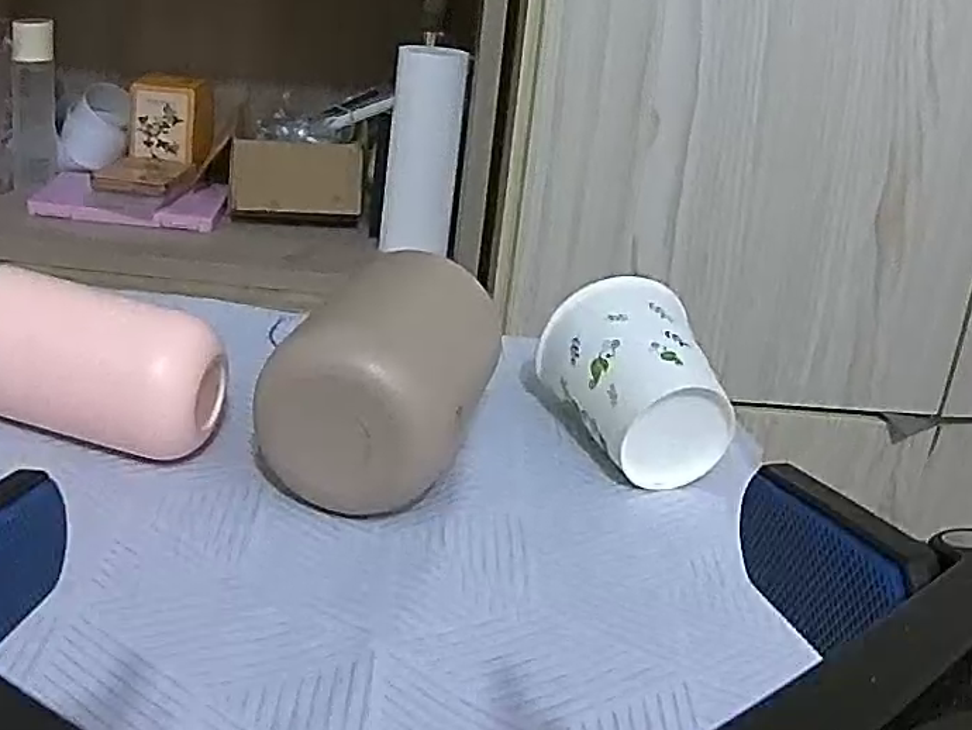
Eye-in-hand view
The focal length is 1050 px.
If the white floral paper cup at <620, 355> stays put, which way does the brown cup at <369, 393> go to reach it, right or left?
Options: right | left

right

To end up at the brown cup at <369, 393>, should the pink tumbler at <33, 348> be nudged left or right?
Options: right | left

right

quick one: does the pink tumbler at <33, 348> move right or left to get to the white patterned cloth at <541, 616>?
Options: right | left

right

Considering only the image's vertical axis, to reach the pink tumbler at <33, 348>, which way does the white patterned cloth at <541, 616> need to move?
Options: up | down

up

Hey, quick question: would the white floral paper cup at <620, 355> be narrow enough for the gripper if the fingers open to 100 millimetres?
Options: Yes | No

Yes

